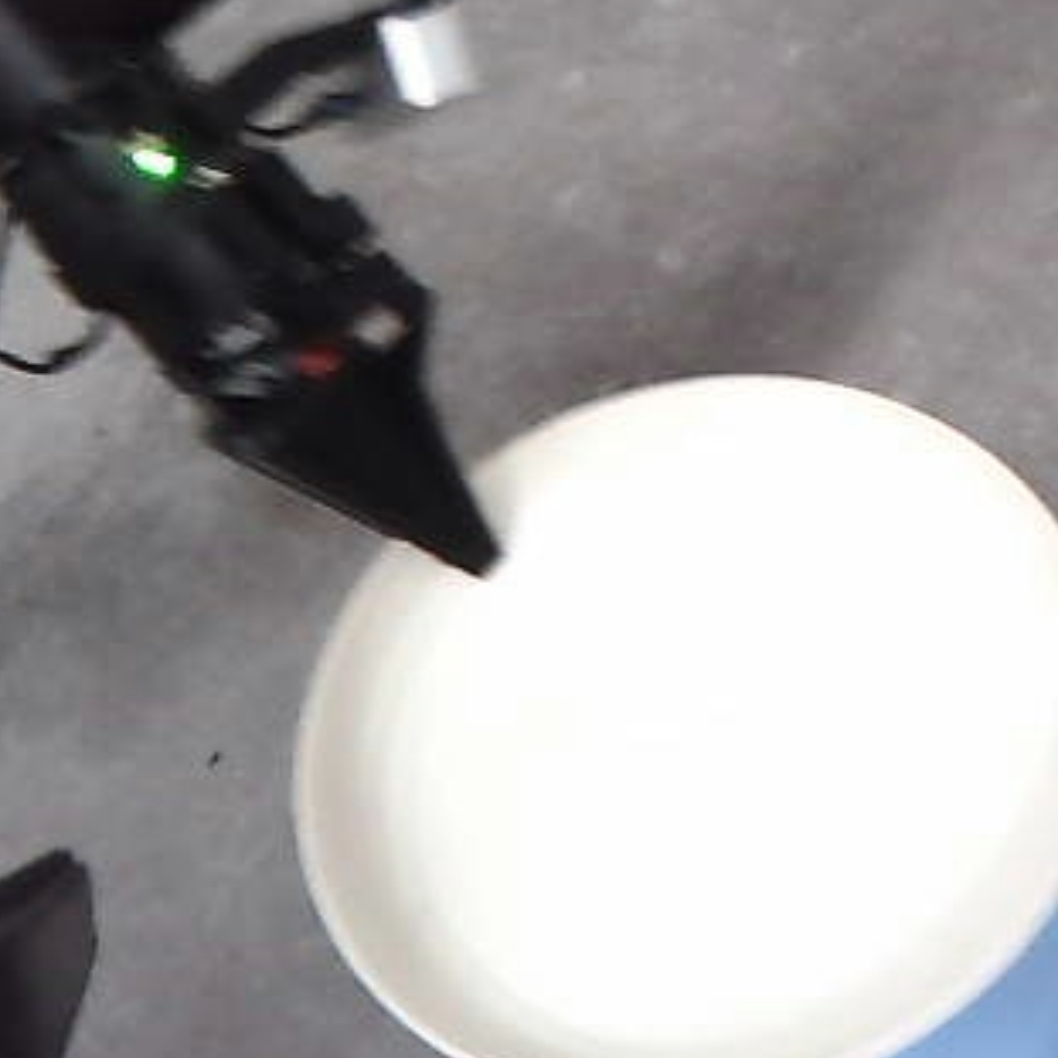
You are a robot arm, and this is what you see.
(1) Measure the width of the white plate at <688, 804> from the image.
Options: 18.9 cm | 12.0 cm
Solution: 18.9 cm
